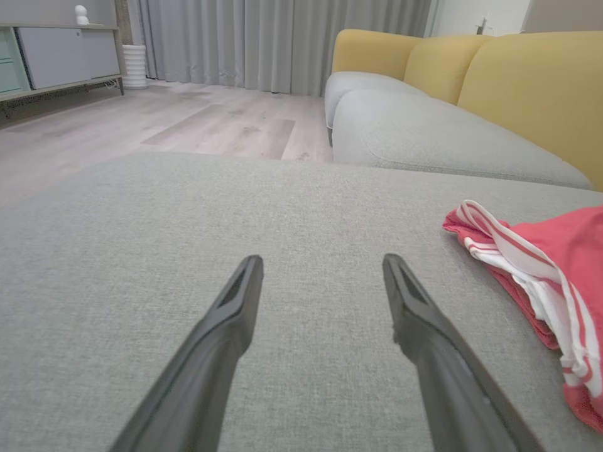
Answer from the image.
- Give me the range from the camera to the spot at pixel (132, 26).
[A] 119 inches
[B] 421 inches
[C] 224 inches
[D] 792 inches
- A
- Give me the range from the camera to the spot at pixel (543, 373).
[A] 7 inches
[B] 11 inches
- A
- Give me the range from the camera to the spot at pixel (164, 216).
[A] 12 inches
[B] 6 inches
[C] 3 inches
[D] 23 inches
- A
- Give me the range from the camera to the spot at pixel (164, 62).
[A] 95 inches
[B] 67 inches
[C] 137 inches
- C
- Give me the range from the camera to the spot at pixel (324, 226).
[A] 11 inches
[B] 38 inches
[C] 21 inches
[D] 6 inches
- A
- Give me the range from the camera to the spot at pixel (286, 115).
[A] 46 inches
[B] 100 inches
- B
- Determine whether the spot at pixel (436, 411) is located at a distance greater than 1.7 inches from the camera.
[A] No
[B] Yes
- B
